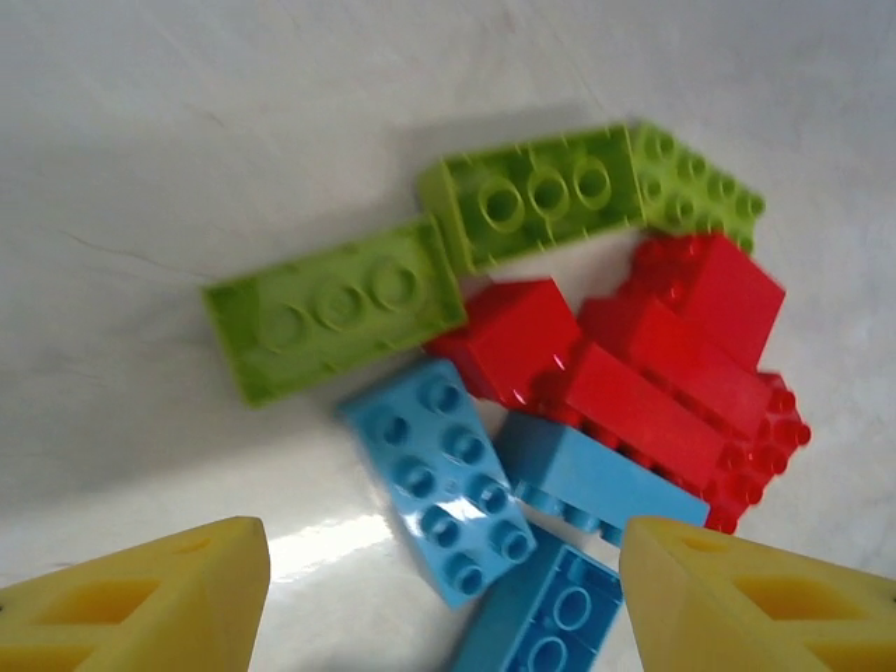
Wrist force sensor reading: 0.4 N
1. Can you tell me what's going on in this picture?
Green, red and blue toy building bricks lie in a loose cluster on a pale surface, with two yellow gripper fingertips showing at the bottom corners.
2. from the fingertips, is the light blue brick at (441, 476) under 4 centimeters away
no
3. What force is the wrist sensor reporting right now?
0.4 N
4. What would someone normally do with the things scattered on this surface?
Build things in play
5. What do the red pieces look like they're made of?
They seem to be made of shiny, hard plastic.
